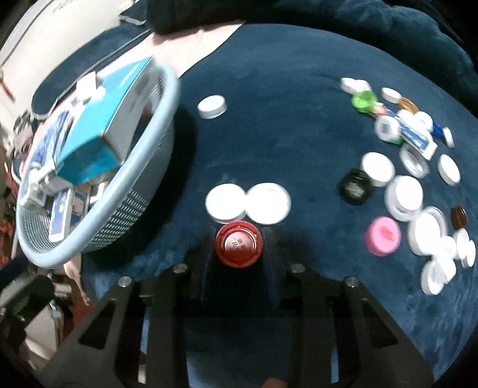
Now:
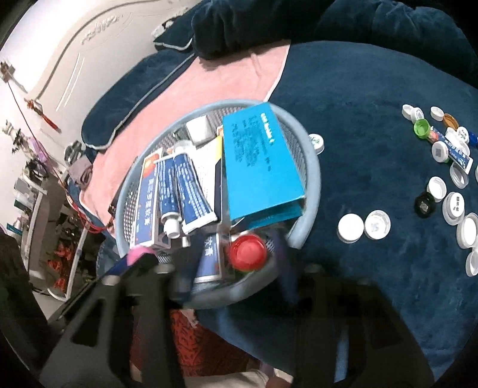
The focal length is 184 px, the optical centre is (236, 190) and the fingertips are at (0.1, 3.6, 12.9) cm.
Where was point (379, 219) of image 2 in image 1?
[272, 195]
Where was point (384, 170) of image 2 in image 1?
[300, 139]
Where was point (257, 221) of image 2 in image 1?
[84, 172]
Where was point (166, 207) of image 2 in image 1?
[35, 159]
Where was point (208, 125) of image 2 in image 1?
[96, 81]
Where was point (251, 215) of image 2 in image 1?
[68, 160]
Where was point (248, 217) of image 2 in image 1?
[68, 163]
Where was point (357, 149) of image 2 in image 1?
[269, 114]
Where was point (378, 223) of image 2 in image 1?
[268, 200]
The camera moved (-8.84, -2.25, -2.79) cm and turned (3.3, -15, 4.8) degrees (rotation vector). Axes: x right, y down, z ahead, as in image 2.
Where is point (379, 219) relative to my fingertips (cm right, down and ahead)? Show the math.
In image 1: (272, 195)
Lens distortion: too large to triangulate
Estimated depth ≈ 14.6 cm
Right of the camera ≈ 14.9 cm
Down from the camera ≈ 3.0 cm
From the fingertips = (right, down, depth) - fingertips = (14.9, 3.0, 14.6) - (0.1, 3.6, 12.9) = (14.8, -0.6, 1.7) cm
Would the fingertips close on that exact spot? no
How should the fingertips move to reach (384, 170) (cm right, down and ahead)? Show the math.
In image 1: (300, 139)
Lens distortion: large, but it has little effect on this depth
Without the rotation = (300, 139) rotated by (-3.3, 15, -4.8) degrees = (354, 136)
Shift in y = 136 - 170 = -34 px
Pixels from centre = 136 - 190 = -54 px
Depth = (focal length * move down - pixels from centre * move ahead) / shift = (184 * (-2.25) - (-54) * (-2.79)) / (-34) = (-414 - 150.66) / (-34) = -564.66 / (-34) = 16.6 cm
Right of the camera ≈ 17.8 cm
Down from the camera ≈ -2.4 cm
From the fingertips = (right, down, depth) - fingertips = (17.8, -2.4, 16.6) - (0.1, 3.6, 12.9) = (17.7, -6.0, 3.7) cm
Would the fingertips close on that exact spot? no
